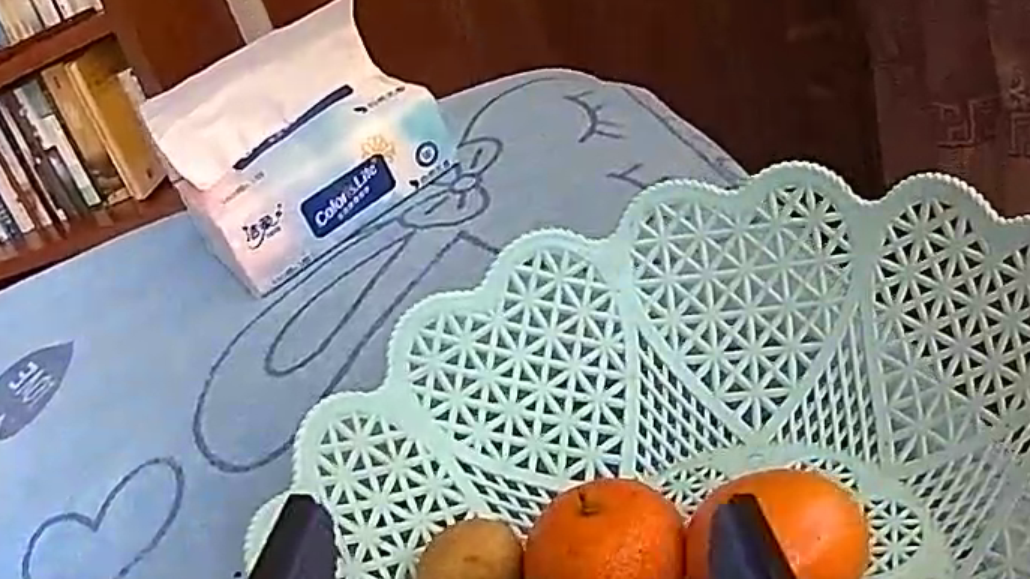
### To push the small brown fruit seen at (468, 566) away from the tissue pack, should I put my hand on the left or right side of the small brown fruit seen at (468, 566), as seen from the camera?
Left.

### If the tissue pack and the small brown fruit seen at (468, 566) were towed in a line straight toward the camera, would the tissue pack be in front?
No.

### If the image were spun a whole turn in its own plane, would the tissue pack lie to the right or left of the small brown fruit seen at (468, 566)?
Left.

### Which side of centre, right or left, is the only one the part of the pale green lattice basket seen at (936, 350) is present in?
Right.

### At a constant speed, which of the small brown fruit seen at (468, 566) or the tissue pack would the camera reach sooner if heading straight for it?
The small brown fruit.

